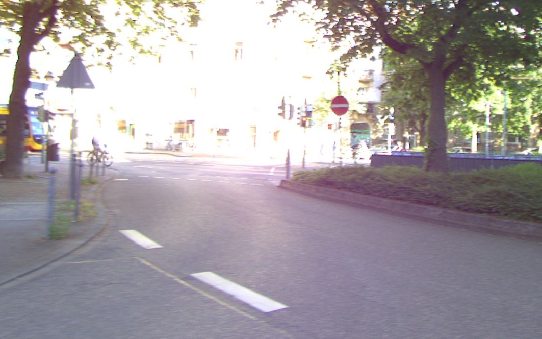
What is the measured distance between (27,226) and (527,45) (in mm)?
13773

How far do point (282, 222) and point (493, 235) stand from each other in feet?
11.8

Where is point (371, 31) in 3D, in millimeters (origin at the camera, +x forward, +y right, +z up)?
(14248, 2889, 3804)

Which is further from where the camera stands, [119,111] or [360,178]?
[119,111]

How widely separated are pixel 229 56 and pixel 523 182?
41.4 meters

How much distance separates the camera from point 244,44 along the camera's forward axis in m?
48.4

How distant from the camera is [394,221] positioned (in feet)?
31.5

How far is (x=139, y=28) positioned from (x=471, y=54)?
12.5 metres

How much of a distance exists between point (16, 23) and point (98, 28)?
4442 millimetres

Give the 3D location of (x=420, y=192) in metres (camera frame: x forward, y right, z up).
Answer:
(11.19, 3.33, -0.47)

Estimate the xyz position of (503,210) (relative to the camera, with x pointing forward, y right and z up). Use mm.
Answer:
(9800, 4523, -755)

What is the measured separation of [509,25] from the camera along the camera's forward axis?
13.8 m

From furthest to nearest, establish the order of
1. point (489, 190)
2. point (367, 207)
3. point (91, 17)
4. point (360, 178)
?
1. point (91, 17)
2. point (360, 178)
3. point (367, 207)
4. point (489, 190)

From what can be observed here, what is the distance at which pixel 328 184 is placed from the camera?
1442 centimetres

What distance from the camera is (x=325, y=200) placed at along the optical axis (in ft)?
41.4

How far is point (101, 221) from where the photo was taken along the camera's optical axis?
28.4 ft

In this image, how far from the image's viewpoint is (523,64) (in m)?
15.6

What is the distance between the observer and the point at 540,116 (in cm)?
4326

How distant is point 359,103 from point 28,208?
4213 cm

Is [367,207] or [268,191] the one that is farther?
[268,191]

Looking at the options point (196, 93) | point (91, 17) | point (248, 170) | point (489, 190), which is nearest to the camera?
point (489, 190)

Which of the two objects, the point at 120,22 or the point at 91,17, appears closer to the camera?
the point at 120,22

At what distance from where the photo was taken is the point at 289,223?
889cm
